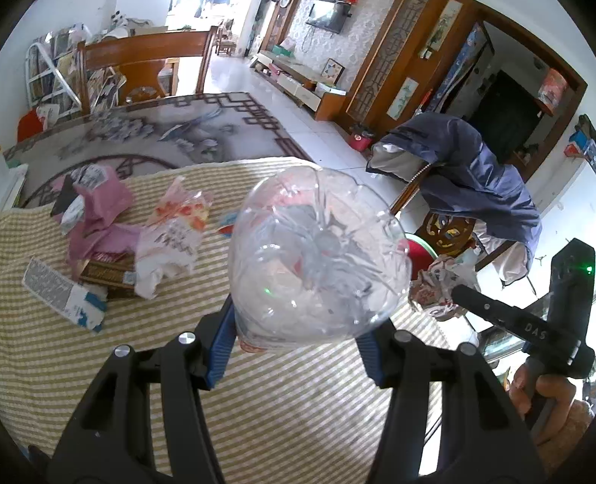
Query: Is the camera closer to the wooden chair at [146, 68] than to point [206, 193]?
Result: No.
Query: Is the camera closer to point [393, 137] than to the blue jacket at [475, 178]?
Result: No.
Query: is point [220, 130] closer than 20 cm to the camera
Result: No.
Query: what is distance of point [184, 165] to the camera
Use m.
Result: 0.350 m.
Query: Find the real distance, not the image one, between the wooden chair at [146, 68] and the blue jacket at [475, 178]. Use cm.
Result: 96.1 cm.
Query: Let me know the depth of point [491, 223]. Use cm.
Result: 48.3 cm.
